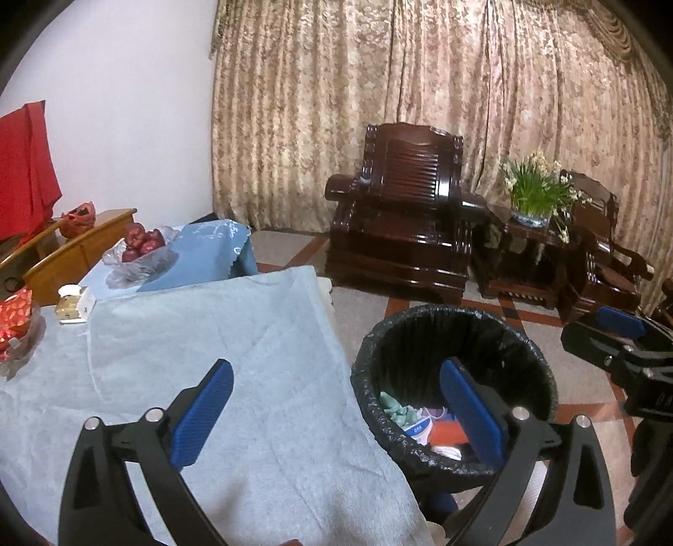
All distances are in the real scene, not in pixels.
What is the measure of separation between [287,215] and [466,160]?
1593mm

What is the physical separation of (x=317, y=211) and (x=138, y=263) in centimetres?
179.2

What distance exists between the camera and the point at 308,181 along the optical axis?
6.768 ft

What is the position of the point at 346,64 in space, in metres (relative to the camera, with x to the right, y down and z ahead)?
(0.073, -1.710, 1.446)

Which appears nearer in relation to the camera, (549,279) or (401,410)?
(401,410)

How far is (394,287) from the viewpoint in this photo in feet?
4.949

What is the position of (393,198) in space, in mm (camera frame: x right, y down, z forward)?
(385, -600, 1673)

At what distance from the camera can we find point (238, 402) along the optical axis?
1.019 ft

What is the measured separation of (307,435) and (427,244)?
3.737 feet

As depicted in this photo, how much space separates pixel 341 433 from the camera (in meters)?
0.276

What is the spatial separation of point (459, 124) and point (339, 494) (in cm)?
210.1

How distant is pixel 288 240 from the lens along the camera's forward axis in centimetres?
209.5

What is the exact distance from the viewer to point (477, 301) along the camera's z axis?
4.561ft

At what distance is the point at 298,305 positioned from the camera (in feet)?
1.545

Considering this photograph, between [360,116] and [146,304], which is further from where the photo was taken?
[360,116]

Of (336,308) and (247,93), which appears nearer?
(336,308)

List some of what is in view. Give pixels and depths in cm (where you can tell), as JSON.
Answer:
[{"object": "small white box", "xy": [74, 305]}, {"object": "potted plant", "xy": [532, 198], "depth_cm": 110.7}, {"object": "light blue cloth", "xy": [210, 345], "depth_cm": 39.9}, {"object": "dark wooden armchair", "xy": [404, 210], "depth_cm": 168.0}, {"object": "black bag", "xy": [421, 336], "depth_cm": 46.3}]

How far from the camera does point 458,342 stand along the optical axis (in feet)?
1.522
